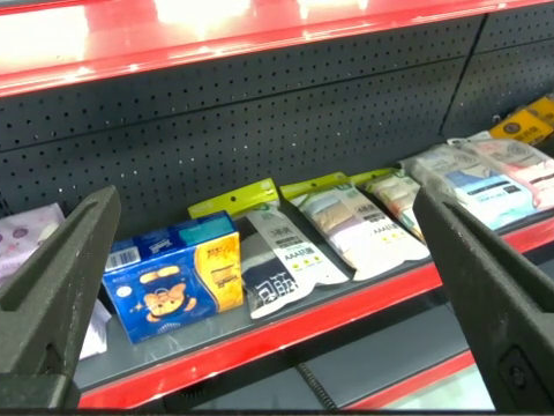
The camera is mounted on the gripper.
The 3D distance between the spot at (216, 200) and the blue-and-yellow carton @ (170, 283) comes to 241 mm.
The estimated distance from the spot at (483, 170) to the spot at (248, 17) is 622 mm.
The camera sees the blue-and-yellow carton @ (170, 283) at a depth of 436 mm.
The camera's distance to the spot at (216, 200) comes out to 654 mm.
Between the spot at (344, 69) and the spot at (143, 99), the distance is 327 mm.
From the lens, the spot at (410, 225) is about 636 mm away.
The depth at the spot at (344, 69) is 636 mm.
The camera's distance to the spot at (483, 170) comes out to 711 mm.
